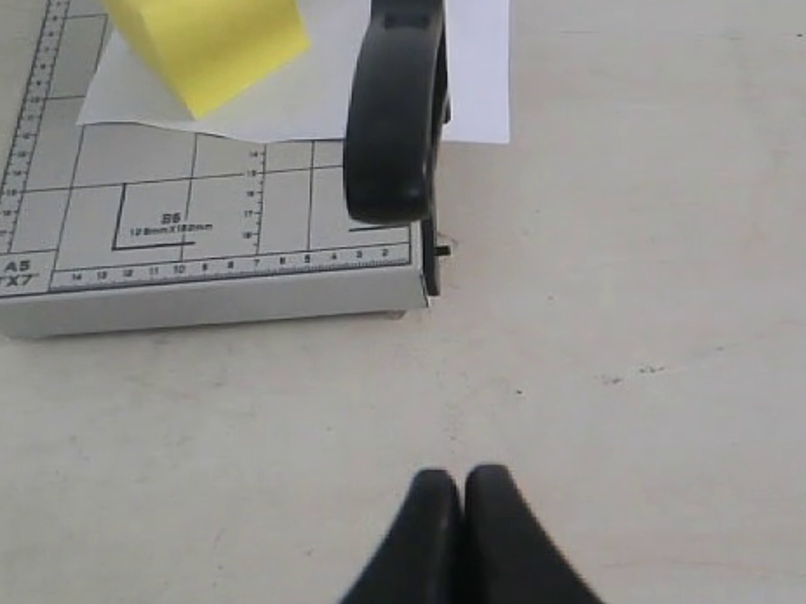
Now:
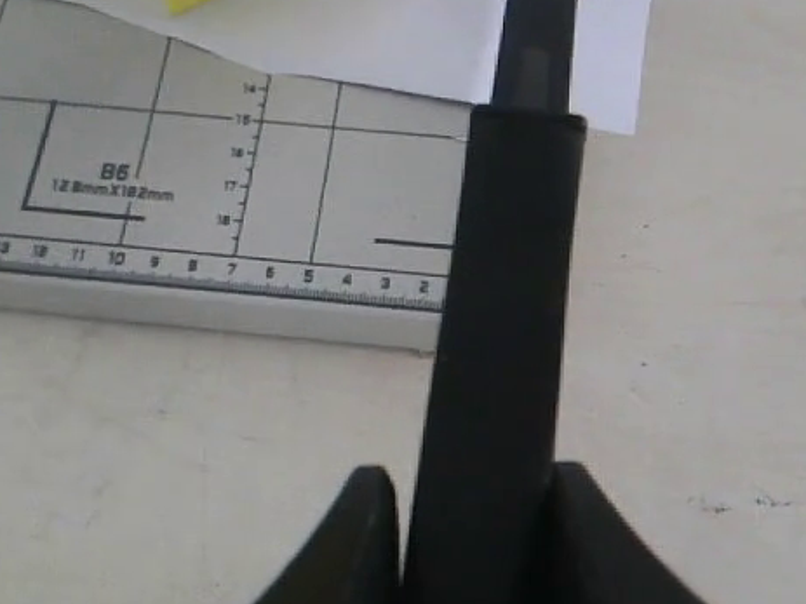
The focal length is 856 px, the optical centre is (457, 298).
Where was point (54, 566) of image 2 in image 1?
[155, 496]
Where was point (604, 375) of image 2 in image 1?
[523, 308]
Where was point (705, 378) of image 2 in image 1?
[593, 298]
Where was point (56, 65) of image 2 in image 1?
[123, 161]
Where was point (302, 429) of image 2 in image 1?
[317, 378]
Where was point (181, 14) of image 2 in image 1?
[203, 118]
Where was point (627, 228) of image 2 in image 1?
[525, 213]
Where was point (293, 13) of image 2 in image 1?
[276, 105]
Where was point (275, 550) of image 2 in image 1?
[310, 459]
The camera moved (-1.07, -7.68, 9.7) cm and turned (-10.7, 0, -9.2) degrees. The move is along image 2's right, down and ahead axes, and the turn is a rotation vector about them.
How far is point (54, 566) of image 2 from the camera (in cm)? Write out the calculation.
In image 1: (155, 496)
Lens distortion: small
Corrected for the turn = (155, 496) rotated by (10.7, 0, 9.2) degrees = (146, 284)
Shift in y = 284 - 566 = -282 px
Pixels from centre = 284 - 298 = -14 px
Depth = (focal length × move down - pixels from centre × move ahead) / shift = (856 × (-7.68) - (-14) × 9.7) / (-282) = (-6574.08 - (-135.8)) / (-282) = -6438.28 / (-282) = 22.8 cm
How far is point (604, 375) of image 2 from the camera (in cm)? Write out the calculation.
In image 1: (523, 308)
Lens distortion: small
Corrected for the turn = (523, 308) rotated by (10.7, 0, 9.2) degrees = (534, 158)
Shift in y = 158 - 375 = -217 px
Pixels from centre = 158 - 298 = -140 px
Depth = (focal length × move down - pixels from centre × move ahead) / shift = (856 × (-7.68) - (-140) × 9.7) / (-217) = (-6574.08 - (-1358)) / (-217) = -5216.08 / (-217) = 24.0 cm
